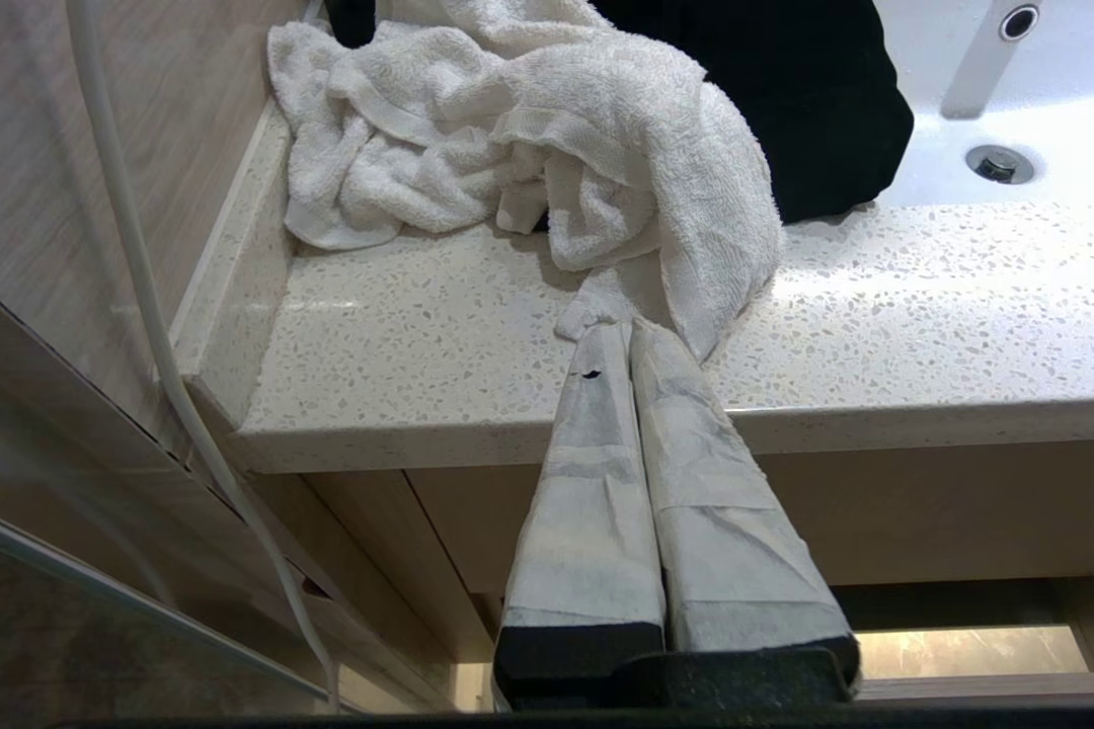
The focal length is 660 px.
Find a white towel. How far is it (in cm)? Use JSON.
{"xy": [506, 109], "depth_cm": 33.5}
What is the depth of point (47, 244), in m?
0.206
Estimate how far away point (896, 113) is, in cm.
34.3
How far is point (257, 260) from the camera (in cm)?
31.1
